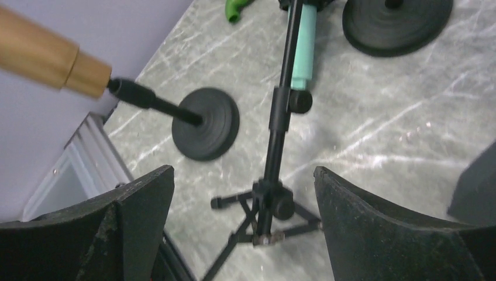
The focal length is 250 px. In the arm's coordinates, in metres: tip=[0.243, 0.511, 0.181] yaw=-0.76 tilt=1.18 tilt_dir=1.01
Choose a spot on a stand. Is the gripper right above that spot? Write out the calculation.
Stand: at (272, 203)
Where the gripper would land: (311, 189)
Error right in the image ≈ -0.016 m
Error up in the image ≈ -0.017 m
Image right, in the arm's axes = (cos(yaw), sin(yaw)) = (cos(-0.76), sin(-0.76)) = (0.725, -0.689)
Image up, in the arm's axes = (-sin(yaw), cos(yaw)) = (0.689, 0.725)
Move = error right × image right + error up × image up = -0.016 × (0.725, -0.689) + (-0.017) × (0.689, 0.725) = (-0.023, -0.001) m
Target = tip + move = (0.243, 0.511) + (-0.023, -0.001) = (0.220, 0.510) m
Length of the move = √((-0.023)² + (-0.001)²) = 0.023 m
Lined up (within 0.02 m)? 0.023 ≥ 0.02, so no
